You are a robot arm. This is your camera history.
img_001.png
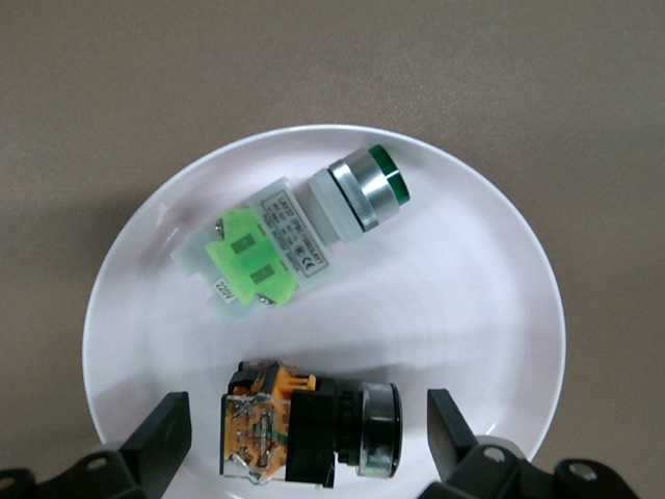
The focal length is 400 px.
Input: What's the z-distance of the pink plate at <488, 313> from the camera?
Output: 169 mm
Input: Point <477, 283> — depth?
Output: 166 mm
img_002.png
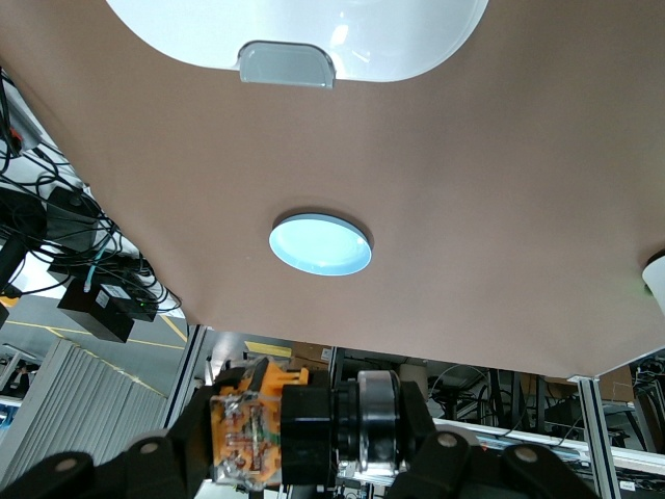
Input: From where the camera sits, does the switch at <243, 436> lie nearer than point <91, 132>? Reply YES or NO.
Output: YES
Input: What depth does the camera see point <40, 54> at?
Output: 478 mm
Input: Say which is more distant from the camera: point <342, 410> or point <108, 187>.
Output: Point <108, 187>
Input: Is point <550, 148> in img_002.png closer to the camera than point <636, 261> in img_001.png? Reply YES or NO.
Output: NO
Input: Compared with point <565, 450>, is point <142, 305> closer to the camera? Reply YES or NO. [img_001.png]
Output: YES
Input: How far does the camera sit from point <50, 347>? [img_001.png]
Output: 166 mm
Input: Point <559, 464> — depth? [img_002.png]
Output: 98 mm
